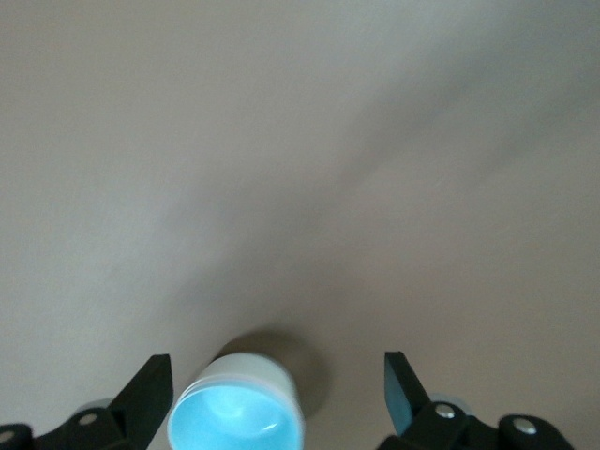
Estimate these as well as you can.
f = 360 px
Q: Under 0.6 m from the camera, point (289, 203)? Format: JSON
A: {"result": true}
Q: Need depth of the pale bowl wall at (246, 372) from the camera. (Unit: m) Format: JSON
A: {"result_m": 0.310}
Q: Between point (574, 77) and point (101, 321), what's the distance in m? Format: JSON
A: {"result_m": 0.450}
